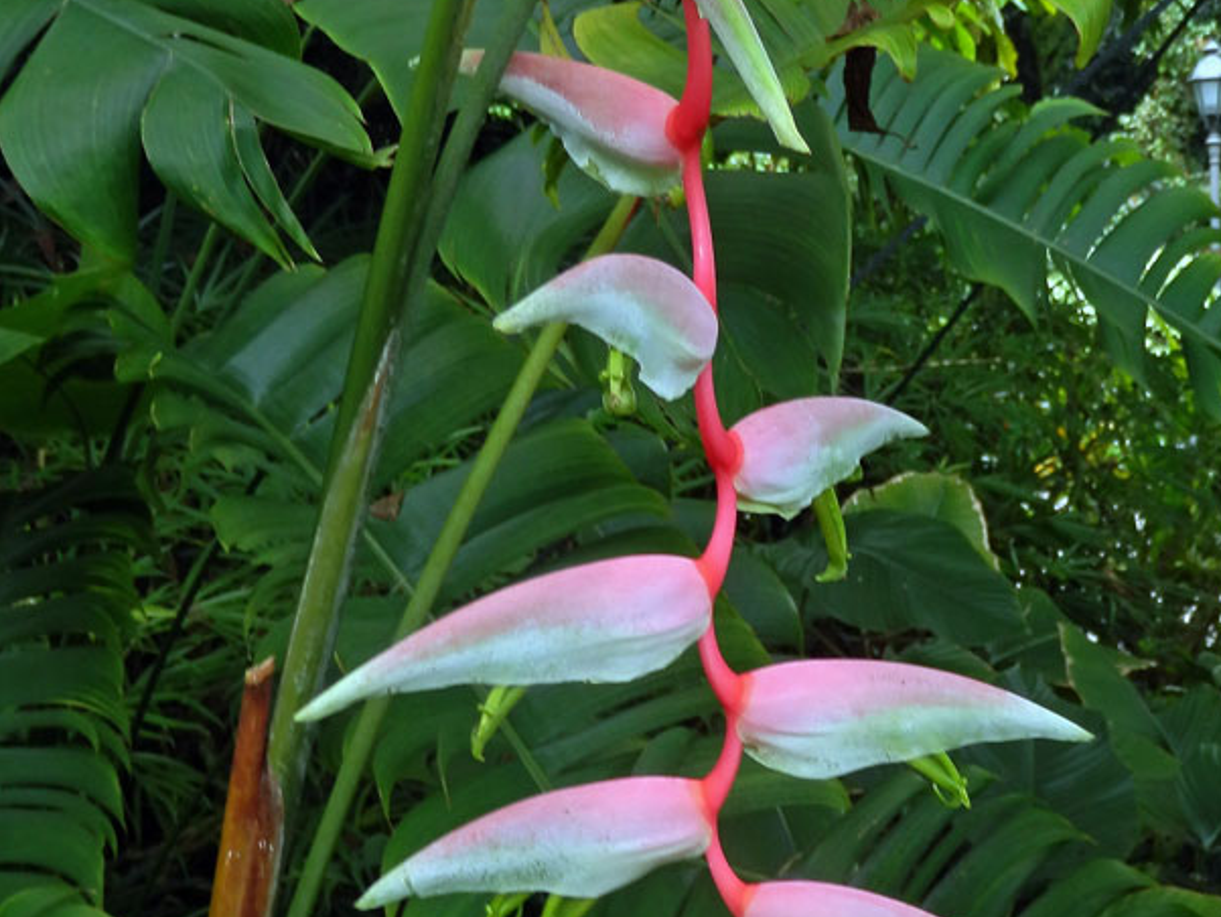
Operator: Depth estimate for the pink tipped bract at (546, 633), please. Use inches.
Robot: 21.6
Operator: If you measured straight from the heliconia inflorescence at (680, 609) to the pink tipped bract at (546, 633) with a ruler, what would you get, in inches?
Robot: 1.6
Operator: Report the longest visible dimension of the pink tipped bract at (546, 633). Use inches.
Robot: 4.8
Operator: i need the depth for the heliconia inflorescence
Use inches.
Robot: 22.2
